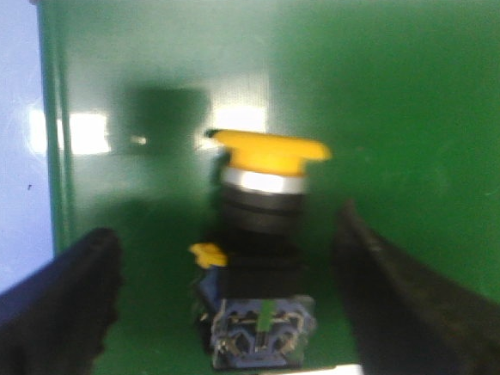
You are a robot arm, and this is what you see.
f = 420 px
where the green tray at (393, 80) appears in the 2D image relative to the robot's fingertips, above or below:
above
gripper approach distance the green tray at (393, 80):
0.055 m
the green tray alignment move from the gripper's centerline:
0.060 m to the right, 0.044 m up
